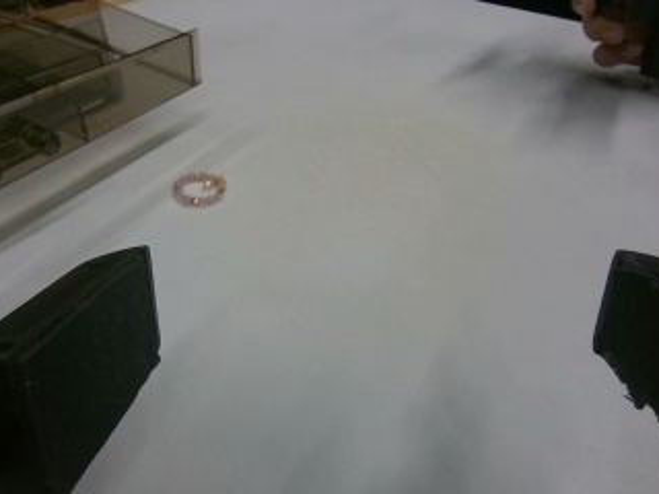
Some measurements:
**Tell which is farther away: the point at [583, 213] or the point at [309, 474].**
The point at [583, 213]

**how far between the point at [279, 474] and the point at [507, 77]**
361mm

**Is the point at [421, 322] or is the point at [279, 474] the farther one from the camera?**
The point at [421, 322]

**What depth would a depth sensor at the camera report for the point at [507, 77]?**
375mm

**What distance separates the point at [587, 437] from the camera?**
153mm

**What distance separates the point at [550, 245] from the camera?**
223mm

